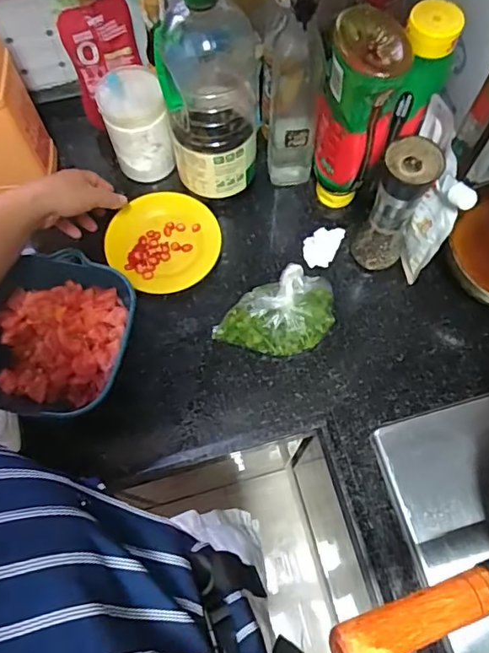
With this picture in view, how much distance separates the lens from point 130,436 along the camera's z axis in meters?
0.591

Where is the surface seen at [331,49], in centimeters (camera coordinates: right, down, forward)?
(8.5, -26.9, 50.4)

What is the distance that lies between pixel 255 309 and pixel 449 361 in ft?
0.814

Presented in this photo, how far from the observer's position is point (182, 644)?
31.5 cm

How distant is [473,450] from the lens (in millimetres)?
561

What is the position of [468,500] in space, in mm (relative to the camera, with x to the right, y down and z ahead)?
(237, 184, 537)

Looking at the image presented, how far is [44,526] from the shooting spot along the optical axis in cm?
25.5

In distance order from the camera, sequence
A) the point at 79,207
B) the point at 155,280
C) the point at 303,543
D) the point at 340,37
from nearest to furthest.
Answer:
1. the point at 340,37
2. the point at 79,207
3. the point at 155,280
4. the point at 303,543

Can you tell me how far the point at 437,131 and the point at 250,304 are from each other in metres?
0.277

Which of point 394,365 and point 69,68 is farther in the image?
point 69,68

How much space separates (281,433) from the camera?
601 mm

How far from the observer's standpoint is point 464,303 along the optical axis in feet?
2.154

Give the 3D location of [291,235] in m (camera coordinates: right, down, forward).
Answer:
(0.064, -0.123, 0.703)

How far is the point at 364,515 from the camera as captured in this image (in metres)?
0.559

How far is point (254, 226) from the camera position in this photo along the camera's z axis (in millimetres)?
704

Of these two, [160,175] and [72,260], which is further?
[160,175]

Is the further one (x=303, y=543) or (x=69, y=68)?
(x=303, y=543)

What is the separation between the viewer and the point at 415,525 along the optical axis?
538 mm

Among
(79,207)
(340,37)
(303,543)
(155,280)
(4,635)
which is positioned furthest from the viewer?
(303,543)

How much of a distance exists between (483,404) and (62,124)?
0.688 meters

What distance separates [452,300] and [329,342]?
17.2cm

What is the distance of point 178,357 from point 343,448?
0.224m

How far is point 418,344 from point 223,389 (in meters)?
0.247
